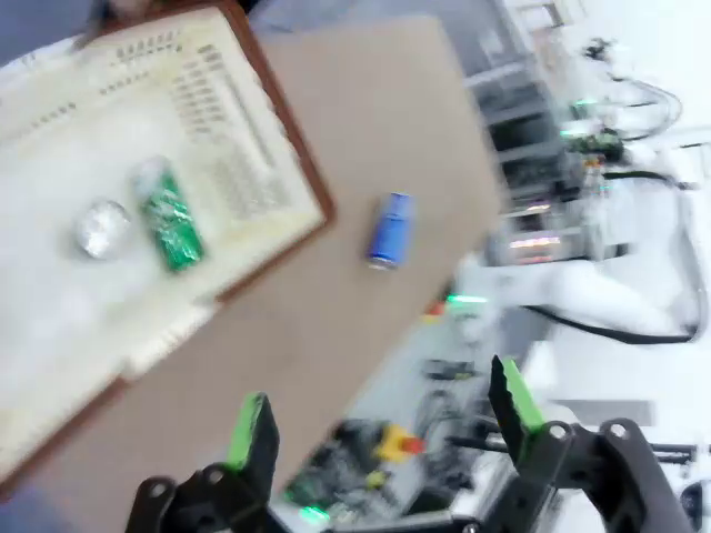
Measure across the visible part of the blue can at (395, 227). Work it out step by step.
Physical size ~ 14.0 cm
Edges: (382, 268), (406, 194)
Size in the image = sqrt((406 - 382)**2 + (268 - 194)**2) = 78 px
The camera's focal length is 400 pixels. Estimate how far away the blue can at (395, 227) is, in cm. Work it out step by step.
Depth = focal length * physical size / size in the image = 400 * 14.0 / 78 = 71.8 cm
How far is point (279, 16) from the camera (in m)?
1.634
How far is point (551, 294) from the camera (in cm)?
91.4
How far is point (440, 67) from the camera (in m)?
0.896
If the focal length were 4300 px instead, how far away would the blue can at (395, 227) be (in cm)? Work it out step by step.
Depth = focal length * physical size / size in the image = 4300 * 14.0 / 78 = 771.8 cm
